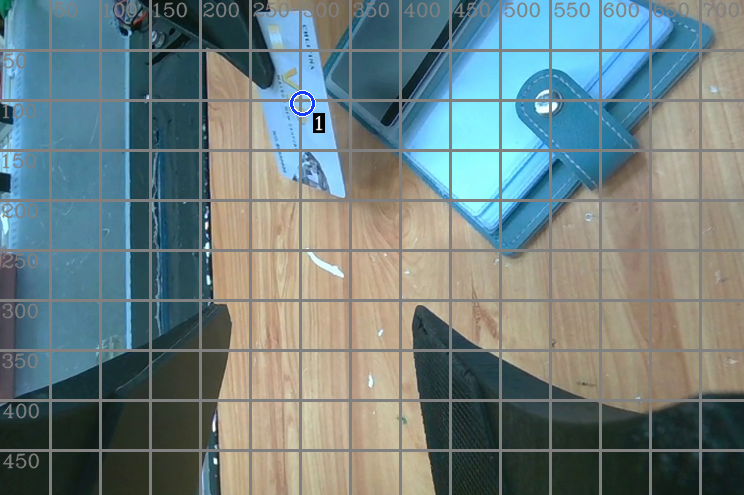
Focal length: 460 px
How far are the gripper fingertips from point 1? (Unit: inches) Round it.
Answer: 4 inches.
